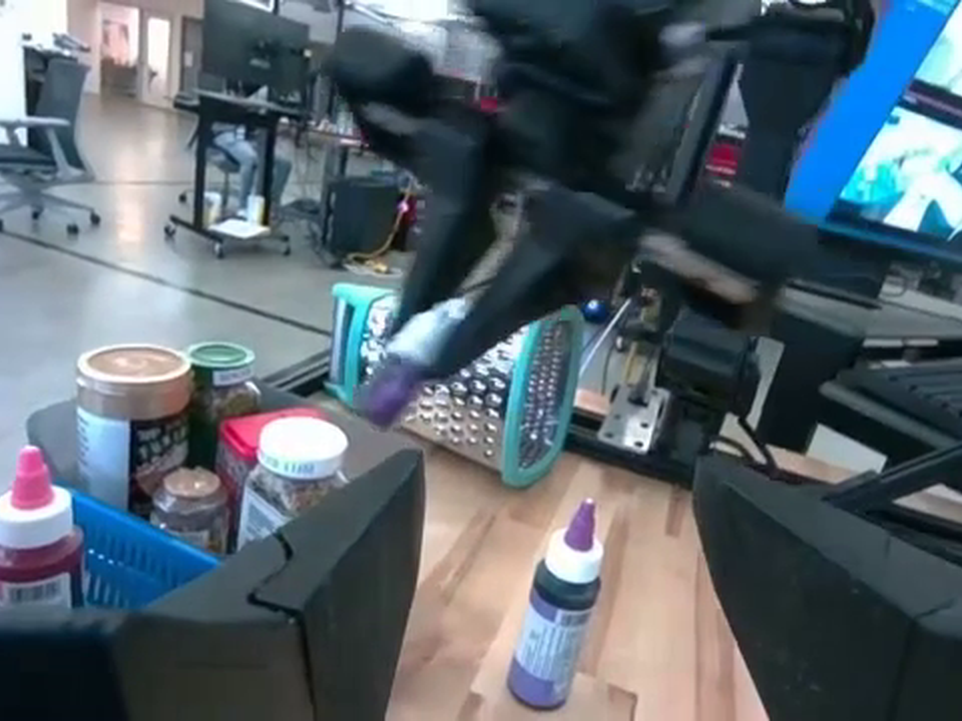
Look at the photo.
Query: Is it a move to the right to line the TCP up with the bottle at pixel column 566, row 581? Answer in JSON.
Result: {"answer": true}
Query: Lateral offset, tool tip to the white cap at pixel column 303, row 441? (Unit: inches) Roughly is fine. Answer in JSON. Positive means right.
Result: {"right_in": -5}
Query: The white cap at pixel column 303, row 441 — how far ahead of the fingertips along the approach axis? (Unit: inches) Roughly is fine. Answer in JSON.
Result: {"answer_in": 8}
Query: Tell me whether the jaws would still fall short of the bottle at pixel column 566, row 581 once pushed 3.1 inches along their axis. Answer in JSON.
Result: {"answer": true}
